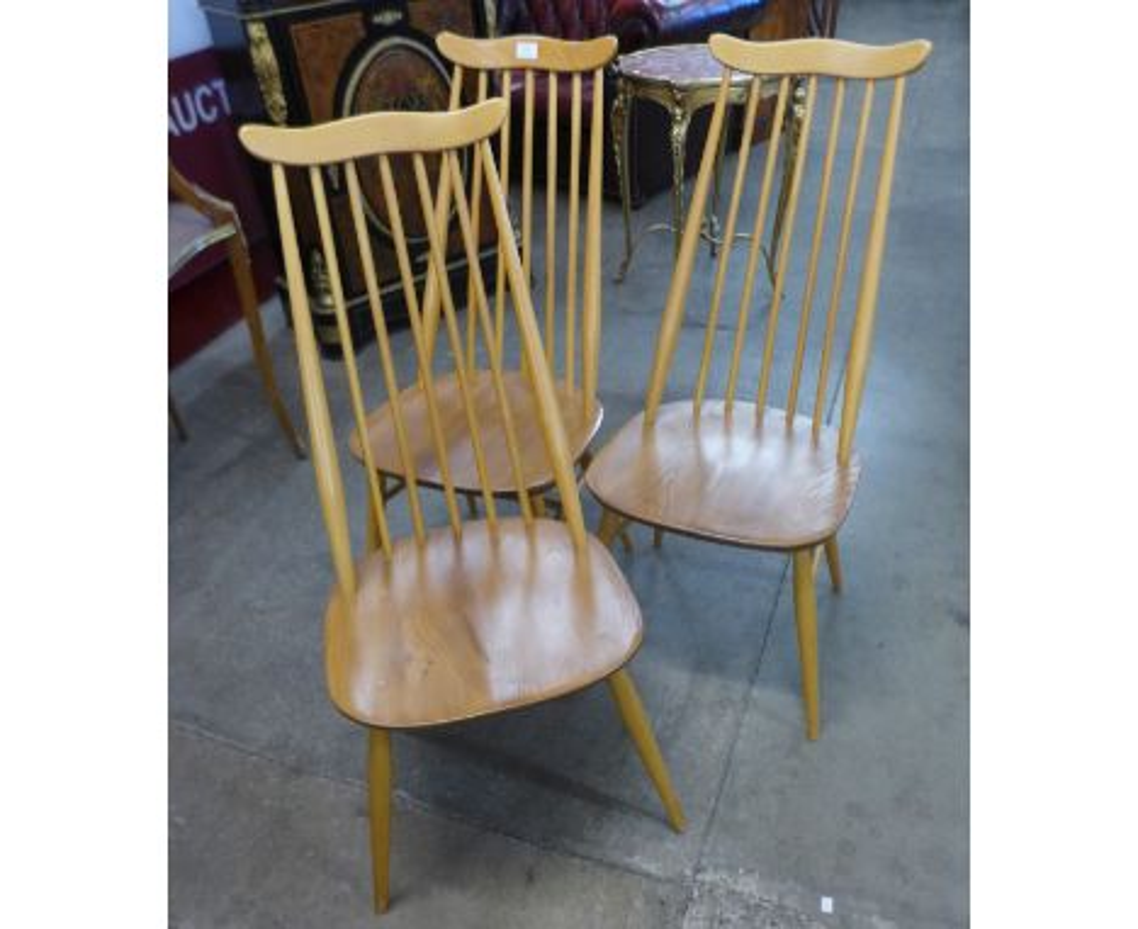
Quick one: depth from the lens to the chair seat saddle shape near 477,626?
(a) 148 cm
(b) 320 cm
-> (a)
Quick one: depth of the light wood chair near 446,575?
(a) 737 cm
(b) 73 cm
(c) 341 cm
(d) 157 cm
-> (d)
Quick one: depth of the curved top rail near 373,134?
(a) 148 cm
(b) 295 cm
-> (a)
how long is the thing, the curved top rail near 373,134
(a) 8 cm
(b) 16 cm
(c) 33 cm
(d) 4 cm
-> (c)
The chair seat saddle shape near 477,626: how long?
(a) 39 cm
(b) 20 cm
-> (a)
